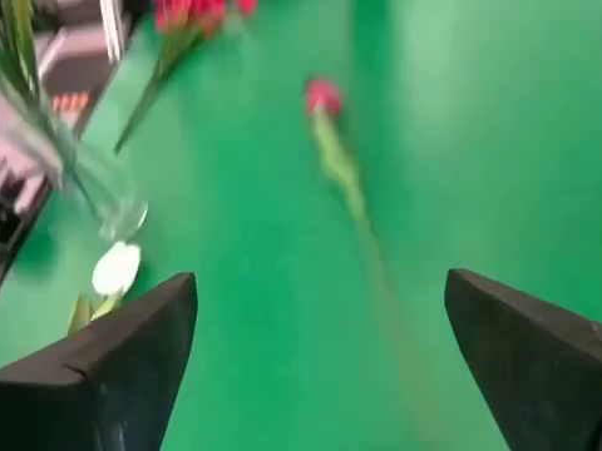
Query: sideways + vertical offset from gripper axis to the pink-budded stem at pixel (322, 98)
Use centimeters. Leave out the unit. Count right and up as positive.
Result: 3.3, 3.0
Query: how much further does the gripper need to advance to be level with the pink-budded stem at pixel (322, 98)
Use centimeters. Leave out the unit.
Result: 31.6
